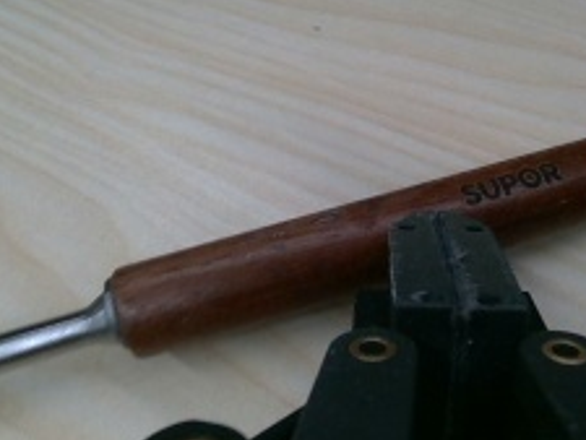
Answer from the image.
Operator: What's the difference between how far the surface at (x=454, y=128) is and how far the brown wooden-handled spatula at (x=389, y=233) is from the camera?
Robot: Depth difference is 5.3 centimeters.
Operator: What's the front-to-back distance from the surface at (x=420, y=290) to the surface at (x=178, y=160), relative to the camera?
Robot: Looks like 7.0 centimeters.
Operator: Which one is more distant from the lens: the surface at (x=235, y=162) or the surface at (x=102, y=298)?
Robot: It's the surface at (x=235, y=162).
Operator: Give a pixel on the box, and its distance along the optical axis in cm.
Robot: I'd need a view that shows the box, and this one doesn't.
